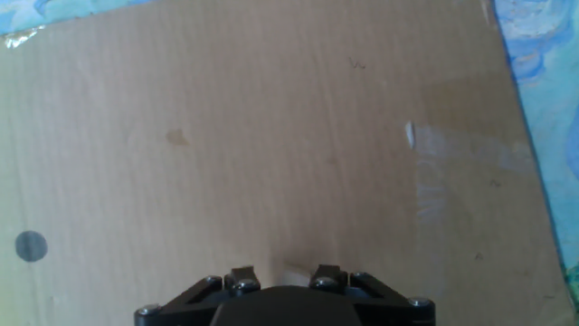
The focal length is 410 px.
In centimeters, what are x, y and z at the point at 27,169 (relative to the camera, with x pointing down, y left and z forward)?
(0.7, 18.5, 28.8)

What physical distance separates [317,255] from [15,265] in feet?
0.681

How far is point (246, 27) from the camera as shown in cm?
29.8

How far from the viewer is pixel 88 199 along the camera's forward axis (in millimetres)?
285

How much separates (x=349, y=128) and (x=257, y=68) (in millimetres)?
79

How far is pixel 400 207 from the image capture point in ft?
0.928

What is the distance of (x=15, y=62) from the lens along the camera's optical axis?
0.975 feet

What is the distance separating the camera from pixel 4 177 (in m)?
0.288

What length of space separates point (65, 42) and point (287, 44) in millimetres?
161

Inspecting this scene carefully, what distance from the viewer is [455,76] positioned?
292mm

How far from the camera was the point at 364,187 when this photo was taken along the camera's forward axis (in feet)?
0.933

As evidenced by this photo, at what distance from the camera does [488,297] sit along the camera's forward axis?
0.277 meters

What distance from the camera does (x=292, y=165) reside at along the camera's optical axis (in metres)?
0.286

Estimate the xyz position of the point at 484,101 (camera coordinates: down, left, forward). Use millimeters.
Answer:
(-41, -136, 291)

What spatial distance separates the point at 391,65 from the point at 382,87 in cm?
1.7

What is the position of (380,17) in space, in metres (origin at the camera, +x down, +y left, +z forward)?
(-0.103, -0.064, 0.297)

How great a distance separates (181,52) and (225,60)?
3.3 centimetres

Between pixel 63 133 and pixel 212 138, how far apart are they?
105 mm
